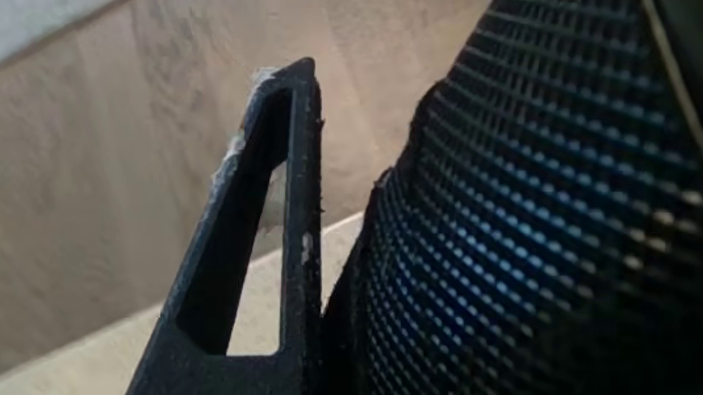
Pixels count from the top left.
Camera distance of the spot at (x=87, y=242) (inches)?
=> around 62.3 inches
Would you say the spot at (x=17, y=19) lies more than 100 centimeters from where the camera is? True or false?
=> true
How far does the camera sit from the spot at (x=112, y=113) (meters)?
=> around 1.686 meters
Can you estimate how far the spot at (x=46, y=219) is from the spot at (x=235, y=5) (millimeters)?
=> around 563 millimeters
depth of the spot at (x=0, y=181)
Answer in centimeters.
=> around 171.5 centimeters
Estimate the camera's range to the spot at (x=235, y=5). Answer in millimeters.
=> around 1695 millimeters
